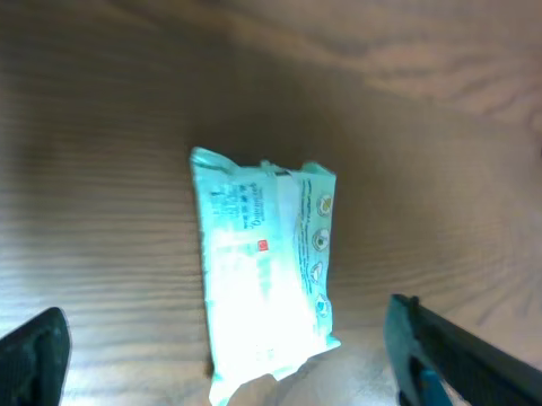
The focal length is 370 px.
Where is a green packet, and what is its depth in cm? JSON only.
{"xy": [263, 203], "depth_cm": 17.8}
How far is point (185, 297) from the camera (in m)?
0.187
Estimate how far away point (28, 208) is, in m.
0.153
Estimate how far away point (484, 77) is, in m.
0.310
